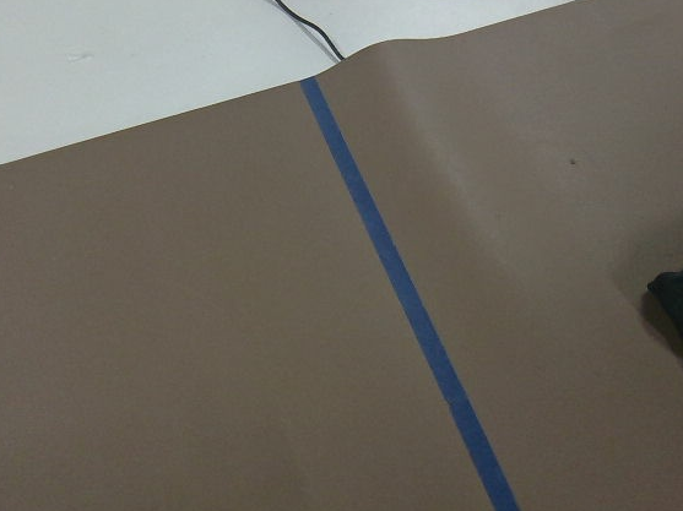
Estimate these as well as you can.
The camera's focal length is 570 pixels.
point (126, 31) depth (from camera) ... 53 cm
farther target (point (532, 77), point (247, 324)) ... point (532, 77)
measured depth of point (302, 471) ... 25 cm
camera depth of point (348, 305) ... 28 cm
nearer to lens (point (122, 60) / point (356, 196)) ... point (356, 196)
measured distance point (348, 305) to point (532, 77) ... 19 cm
estimated 3D distance, point (122, 60) to point (356, 196) ... 31 cm
